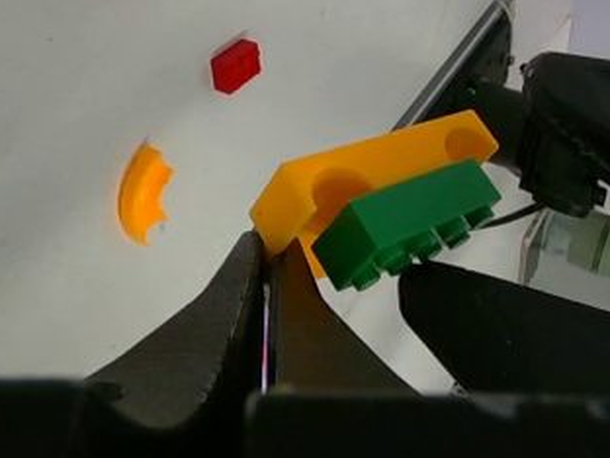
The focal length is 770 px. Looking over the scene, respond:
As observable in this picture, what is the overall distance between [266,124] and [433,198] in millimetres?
275

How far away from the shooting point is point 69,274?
310 mm

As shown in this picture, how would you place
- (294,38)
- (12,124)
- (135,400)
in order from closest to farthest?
(135,400)
(12,124)
(294,38)

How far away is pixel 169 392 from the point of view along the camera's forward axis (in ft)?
0.250

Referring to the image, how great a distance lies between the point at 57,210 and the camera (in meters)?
0.291

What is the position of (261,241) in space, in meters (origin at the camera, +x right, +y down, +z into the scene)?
(-0.008, 0.002, 0.138)

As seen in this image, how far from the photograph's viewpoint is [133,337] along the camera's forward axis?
364mm

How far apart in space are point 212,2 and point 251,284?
0.771 ft

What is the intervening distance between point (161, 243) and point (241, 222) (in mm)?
65

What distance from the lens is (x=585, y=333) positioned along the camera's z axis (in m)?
0.140

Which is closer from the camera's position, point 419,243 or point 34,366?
point 419,243

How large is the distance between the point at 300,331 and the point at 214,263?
309 millimetres

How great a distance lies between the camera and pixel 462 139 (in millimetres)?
142

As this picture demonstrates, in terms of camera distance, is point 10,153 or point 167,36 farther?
point 167,36

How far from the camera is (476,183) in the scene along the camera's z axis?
0.446 ft

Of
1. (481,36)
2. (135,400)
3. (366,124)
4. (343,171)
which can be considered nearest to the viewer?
(135,400)

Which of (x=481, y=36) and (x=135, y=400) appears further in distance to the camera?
(x=481, y=36)

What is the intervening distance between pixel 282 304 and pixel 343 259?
2.3 cm

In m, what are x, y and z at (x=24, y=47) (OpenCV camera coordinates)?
(-0.094, -0.060, 0.250)

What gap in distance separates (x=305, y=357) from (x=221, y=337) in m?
0.012

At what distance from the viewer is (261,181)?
1.352ft

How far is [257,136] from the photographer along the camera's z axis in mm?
392

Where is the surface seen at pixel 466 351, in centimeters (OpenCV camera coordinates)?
(2.7, 2.0, 12.9)
